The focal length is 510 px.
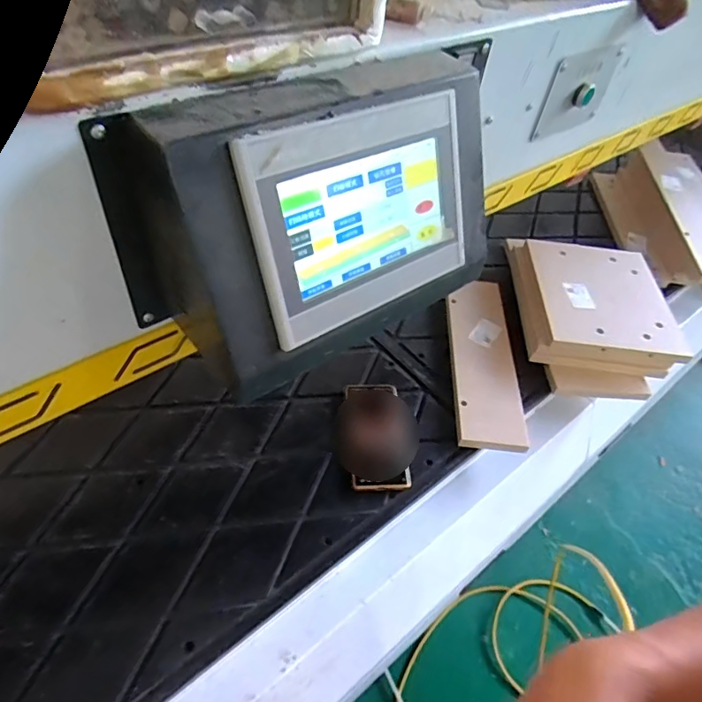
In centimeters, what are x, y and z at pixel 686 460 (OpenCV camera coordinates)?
(115.5, 37.6, 174.3)

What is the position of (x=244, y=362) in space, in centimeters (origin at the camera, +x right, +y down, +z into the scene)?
(-7.7, 0.9, 36.8)

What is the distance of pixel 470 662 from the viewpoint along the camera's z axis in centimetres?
131.6

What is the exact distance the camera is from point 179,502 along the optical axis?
617 mm

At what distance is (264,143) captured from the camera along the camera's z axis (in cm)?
31.9

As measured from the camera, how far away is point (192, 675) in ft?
1.676

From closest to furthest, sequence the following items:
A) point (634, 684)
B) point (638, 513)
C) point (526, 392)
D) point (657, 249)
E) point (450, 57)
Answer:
1. point (634, 684)
2. point (450, 57)
3. point (526, 392)
4. point (657, 249)
5. point (638, 513)

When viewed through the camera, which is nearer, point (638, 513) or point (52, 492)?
point (52, 492)

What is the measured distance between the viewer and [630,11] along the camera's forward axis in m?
0.607

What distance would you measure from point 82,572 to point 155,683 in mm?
145

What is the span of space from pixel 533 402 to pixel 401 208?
0.488m

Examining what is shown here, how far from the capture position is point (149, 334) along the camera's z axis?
440 millimetres

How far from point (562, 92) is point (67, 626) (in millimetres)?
816

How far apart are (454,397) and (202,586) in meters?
0.424

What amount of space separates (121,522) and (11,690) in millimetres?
175

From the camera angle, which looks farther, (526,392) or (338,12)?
(526,392)

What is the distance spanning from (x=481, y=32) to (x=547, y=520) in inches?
57.53

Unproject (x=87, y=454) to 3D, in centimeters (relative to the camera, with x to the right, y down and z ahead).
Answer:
(-33.7, 13.3, 64.7)

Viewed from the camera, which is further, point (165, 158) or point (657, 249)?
point (657, 249)

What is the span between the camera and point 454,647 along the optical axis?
4.356 feet

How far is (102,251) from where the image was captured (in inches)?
14.40

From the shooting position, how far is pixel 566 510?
5.210 feet

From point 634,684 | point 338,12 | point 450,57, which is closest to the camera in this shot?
point 634,684
